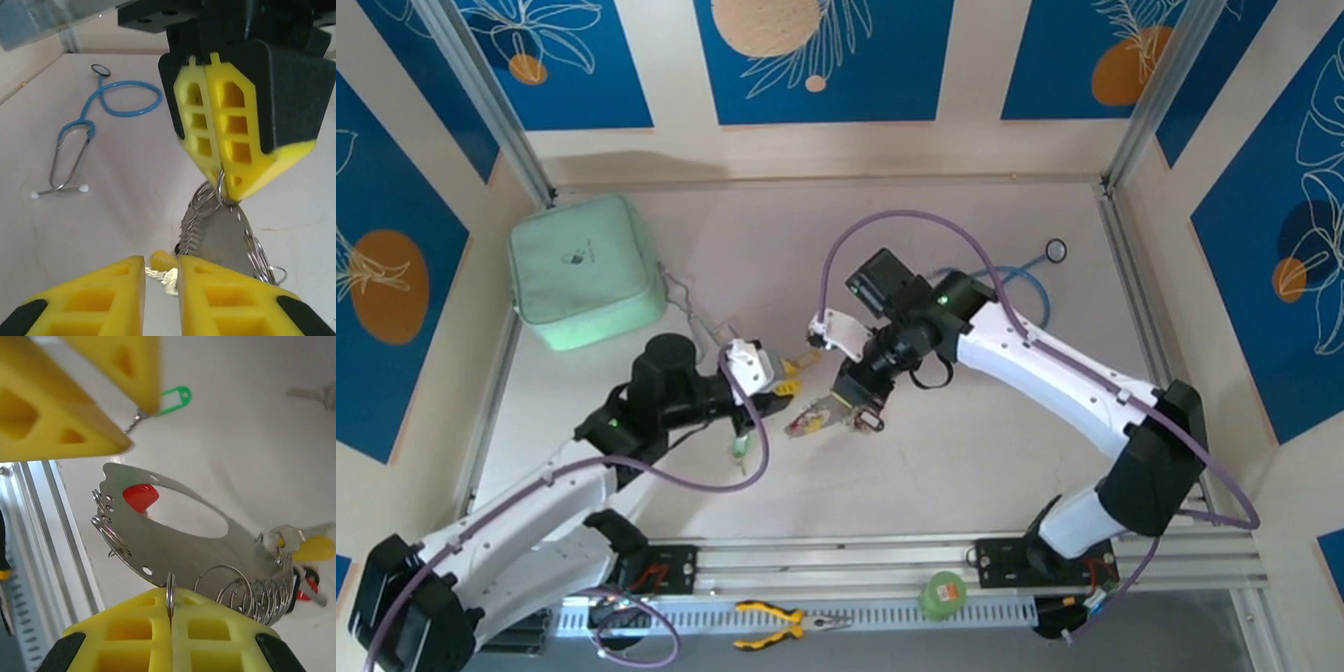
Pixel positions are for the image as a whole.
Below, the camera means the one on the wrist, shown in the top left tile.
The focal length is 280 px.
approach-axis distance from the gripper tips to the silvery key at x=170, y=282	14 cm
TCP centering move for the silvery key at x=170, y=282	right: 1 cm, down: 16 cm
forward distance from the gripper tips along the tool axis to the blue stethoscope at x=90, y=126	41 cm
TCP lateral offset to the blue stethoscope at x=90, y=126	left: 12 cm
